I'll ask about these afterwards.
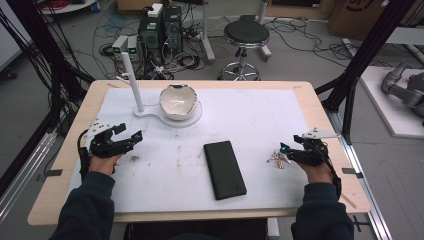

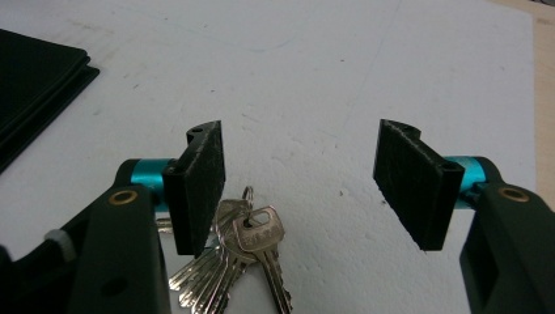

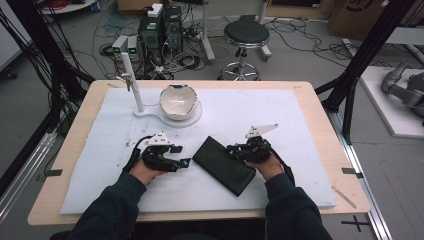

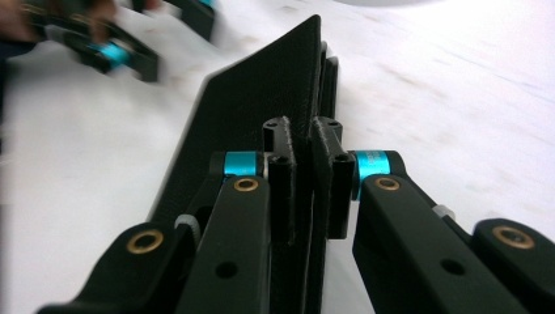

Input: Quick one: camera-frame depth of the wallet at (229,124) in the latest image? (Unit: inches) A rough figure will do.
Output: 6 inches
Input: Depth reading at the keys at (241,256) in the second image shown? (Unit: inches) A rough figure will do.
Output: 5 inches
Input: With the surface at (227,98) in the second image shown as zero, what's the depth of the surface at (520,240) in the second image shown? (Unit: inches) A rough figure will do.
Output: -6 inches
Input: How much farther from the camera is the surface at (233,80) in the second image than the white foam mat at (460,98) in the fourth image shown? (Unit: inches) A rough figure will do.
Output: 2 inches
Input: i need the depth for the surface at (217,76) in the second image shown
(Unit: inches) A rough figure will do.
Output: 8 inches
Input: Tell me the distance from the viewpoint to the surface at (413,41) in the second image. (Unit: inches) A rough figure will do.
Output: 10 inches
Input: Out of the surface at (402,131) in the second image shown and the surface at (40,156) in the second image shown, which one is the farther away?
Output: the surface at (40,156) in the second image shown
